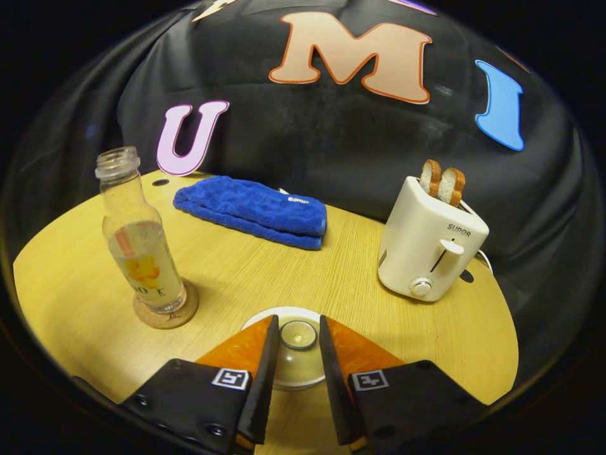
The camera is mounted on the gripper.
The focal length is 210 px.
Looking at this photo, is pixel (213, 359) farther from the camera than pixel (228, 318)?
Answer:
no
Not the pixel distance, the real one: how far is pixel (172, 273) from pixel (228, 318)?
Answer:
approximately 89mm
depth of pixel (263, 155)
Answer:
approximately 523mm
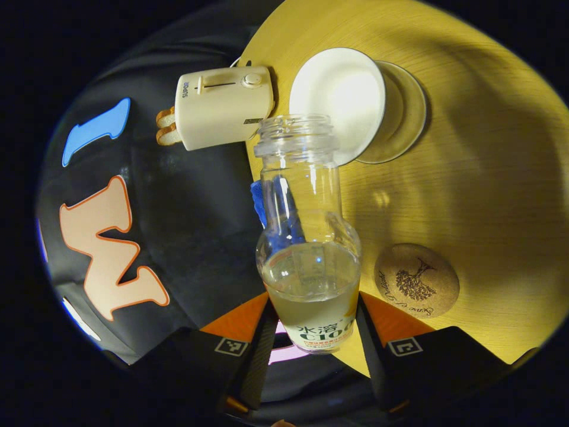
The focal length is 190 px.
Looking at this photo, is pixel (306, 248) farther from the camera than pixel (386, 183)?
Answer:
no
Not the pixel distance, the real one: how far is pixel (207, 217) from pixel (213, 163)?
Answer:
approximately 154mm
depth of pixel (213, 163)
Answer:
approximately 449mm
